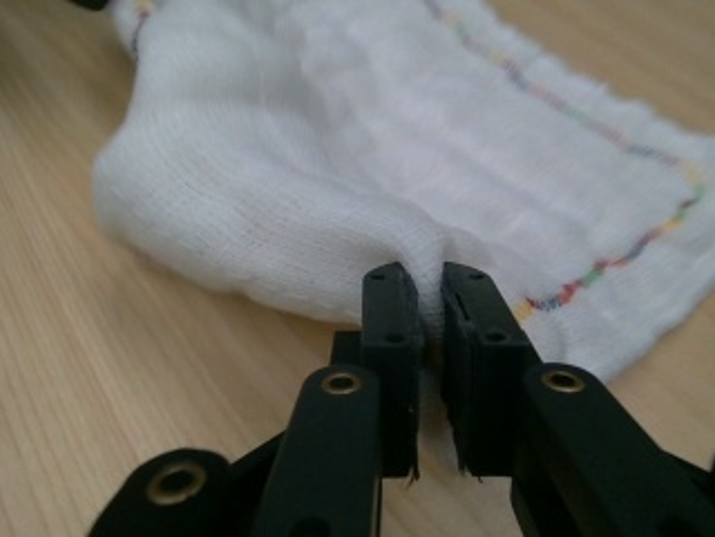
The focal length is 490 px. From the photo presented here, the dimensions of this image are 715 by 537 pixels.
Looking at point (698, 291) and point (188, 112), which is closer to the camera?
point (188, 112)

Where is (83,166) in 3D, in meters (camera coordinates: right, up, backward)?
(-0.102, 0.038, -0.186)

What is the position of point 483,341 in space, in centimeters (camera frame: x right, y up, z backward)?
(2.0, -1.1, -7.4)

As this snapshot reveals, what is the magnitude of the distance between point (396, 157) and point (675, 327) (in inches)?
4.82

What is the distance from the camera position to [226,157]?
0.113 m

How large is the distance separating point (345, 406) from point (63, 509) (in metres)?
0.104

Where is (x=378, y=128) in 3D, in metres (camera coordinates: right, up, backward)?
(0.009, 0.060, -0.209)

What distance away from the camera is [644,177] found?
207mm

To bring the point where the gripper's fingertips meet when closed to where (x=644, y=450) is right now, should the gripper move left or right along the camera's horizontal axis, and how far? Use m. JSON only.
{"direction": "right", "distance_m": 0.017}

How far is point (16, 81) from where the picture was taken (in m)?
0.208

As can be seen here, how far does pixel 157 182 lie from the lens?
4.35 inches

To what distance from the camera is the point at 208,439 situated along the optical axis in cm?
13.6

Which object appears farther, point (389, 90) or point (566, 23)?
point (566, 23)

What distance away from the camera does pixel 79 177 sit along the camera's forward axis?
0.183 metres

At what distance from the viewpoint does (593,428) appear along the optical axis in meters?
0.058

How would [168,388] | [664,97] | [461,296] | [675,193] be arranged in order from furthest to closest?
[664,97]
[675,193]
[168,388]
[461,296]

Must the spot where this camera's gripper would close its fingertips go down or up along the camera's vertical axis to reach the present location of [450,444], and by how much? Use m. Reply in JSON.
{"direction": "down", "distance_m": 0.043}

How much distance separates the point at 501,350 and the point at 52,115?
204 millimetres

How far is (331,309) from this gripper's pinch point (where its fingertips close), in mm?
22

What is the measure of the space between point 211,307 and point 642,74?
0.248 metres

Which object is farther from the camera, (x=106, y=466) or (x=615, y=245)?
(x=615, y=245)

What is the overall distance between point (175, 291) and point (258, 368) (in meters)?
0.038

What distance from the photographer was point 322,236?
10.6 cm

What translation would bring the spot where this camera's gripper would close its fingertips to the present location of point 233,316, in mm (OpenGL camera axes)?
(-54, -9, -45)

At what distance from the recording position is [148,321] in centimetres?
15.4

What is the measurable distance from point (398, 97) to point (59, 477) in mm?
189

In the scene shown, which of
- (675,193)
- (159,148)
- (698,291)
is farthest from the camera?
(675,193)
